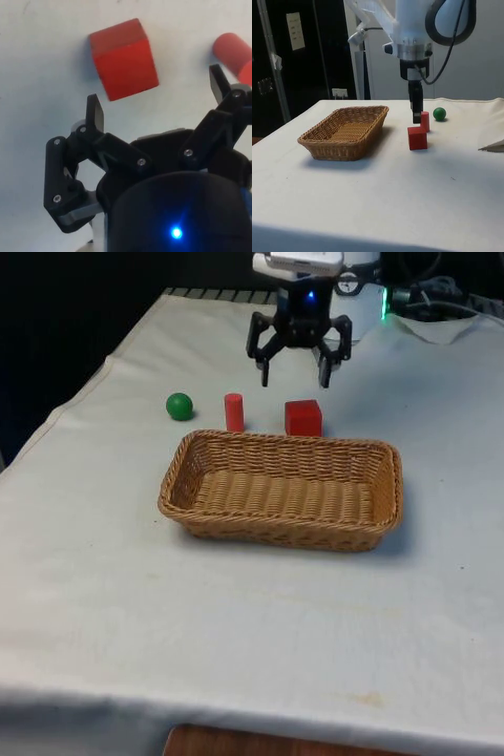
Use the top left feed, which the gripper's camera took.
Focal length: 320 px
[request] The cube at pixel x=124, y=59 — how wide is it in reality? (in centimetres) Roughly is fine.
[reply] 5 cm.
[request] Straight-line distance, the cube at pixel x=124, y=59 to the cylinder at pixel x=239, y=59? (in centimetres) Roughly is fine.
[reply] 10 cm.
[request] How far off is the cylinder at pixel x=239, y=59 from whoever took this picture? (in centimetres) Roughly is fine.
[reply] 28 cm.
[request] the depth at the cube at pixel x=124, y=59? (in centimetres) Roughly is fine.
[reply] 27 cm.
